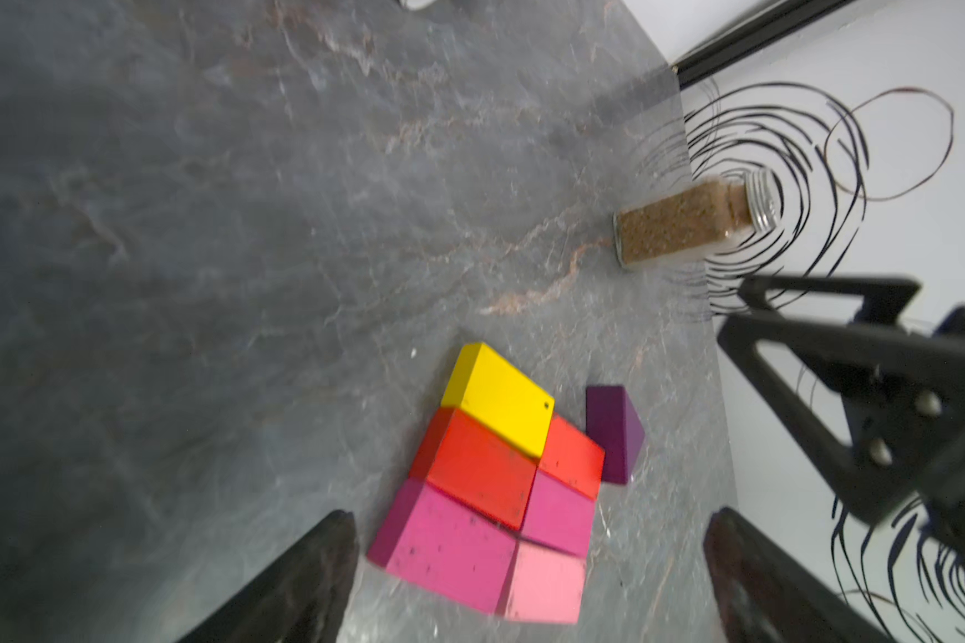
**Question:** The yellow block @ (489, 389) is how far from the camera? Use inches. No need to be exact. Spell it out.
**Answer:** seven inches

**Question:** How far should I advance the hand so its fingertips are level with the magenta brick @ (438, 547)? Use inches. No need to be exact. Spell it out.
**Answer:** one inch

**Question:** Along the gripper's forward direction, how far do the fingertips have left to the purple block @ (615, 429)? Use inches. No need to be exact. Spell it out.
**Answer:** five inches

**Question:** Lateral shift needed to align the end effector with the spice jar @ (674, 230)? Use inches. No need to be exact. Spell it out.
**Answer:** right by four inches

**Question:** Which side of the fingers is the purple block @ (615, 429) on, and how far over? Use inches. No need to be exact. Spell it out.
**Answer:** right by two inches

